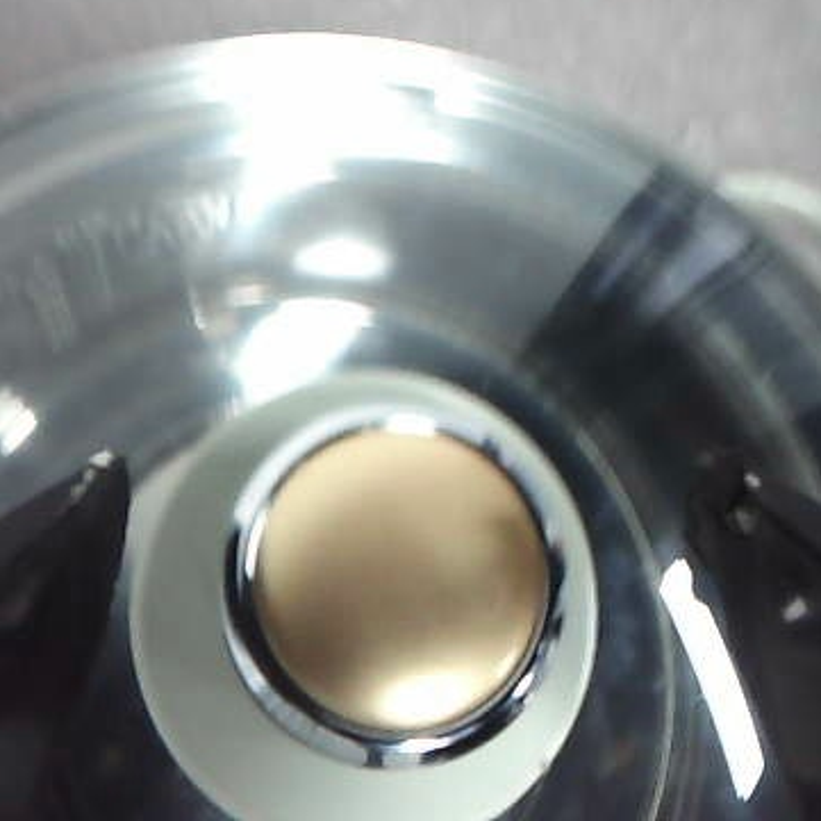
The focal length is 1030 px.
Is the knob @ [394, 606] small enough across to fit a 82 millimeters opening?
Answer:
Yes.
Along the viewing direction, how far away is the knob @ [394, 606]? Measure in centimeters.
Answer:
13.4
